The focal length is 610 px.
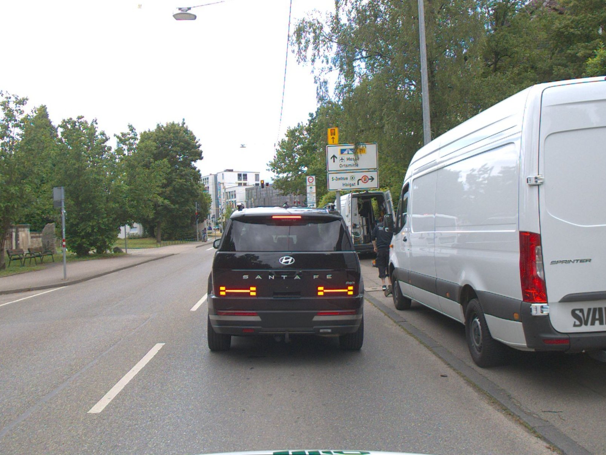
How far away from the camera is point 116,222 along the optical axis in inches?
1366

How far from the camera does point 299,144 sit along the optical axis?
6421cm

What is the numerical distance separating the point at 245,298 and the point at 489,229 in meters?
2.61

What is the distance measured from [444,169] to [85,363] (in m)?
4.85

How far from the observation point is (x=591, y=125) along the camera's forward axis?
515 cm

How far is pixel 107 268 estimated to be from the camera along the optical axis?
25.7m

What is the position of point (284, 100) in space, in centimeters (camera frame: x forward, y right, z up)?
(2408, -73, 477)

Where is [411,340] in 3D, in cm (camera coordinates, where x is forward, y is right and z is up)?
(821, 145, -144)

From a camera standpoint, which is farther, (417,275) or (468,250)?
(417,275)

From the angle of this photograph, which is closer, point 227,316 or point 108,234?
point 227,316

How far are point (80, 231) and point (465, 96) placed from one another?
21.7m

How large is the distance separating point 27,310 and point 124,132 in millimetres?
24819

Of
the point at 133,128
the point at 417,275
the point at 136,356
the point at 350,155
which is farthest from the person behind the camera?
the point at 133,128

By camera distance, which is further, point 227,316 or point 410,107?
point 410,107

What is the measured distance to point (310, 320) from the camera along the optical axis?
666cm

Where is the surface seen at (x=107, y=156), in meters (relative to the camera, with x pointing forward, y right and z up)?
(36.13, -11.63, 4.00)

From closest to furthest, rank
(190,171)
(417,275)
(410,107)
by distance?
(417,275)
(410,107)
(190,171)

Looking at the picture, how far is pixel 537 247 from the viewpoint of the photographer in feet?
16.9

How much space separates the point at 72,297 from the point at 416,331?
9596 millimetres

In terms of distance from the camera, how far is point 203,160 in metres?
62.3

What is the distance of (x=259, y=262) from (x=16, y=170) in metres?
18.7

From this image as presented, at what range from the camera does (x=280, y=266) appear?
6.44 meters

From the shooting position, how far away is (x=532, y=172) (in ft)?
17.0
